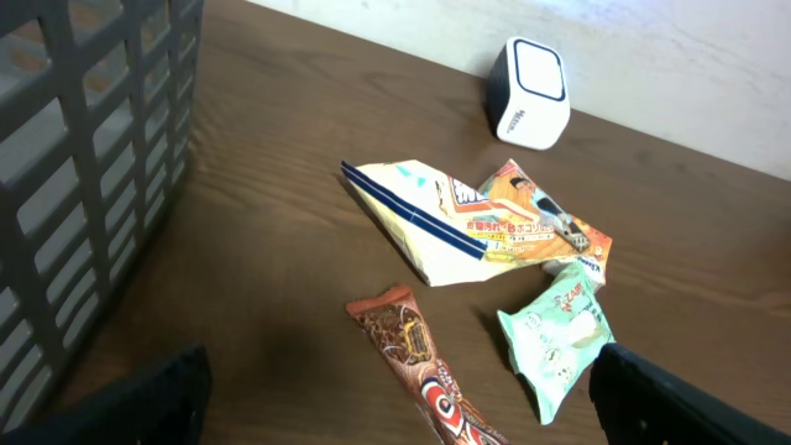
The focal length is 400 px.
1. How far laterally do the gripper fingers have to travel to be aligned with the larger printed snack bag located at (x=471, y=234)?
5.6 cm right
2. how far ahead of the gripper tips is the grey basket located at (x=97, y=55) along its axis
~5.8 cm
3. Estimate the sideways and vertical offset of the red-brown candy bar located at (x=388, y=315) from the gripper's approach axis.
0.6 cm left; 10.4 cm down
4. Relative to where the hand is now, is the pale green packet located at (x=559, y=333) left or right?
right
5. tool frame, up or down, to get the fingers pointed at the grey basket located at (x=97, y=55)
up
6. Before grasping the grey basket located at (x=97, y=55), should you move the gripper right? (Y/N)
N
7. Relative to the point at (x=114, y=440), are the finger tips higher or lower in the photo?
higher
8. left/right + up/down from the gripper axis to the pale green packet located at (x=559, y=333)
12.1 cm right; 13.2 cm down
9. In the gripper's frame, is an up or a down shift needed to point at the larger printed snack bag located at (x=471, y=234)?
down
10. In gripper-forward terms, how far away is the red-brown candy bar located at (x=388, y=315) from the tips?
~14.7 cm
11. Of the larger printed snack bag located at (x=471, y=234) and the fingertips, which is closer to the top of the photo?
the larger printed snack bag located at (x=471, y=234)
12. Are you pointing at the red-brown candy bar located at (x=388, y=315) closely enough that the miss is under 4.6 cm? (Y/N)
N
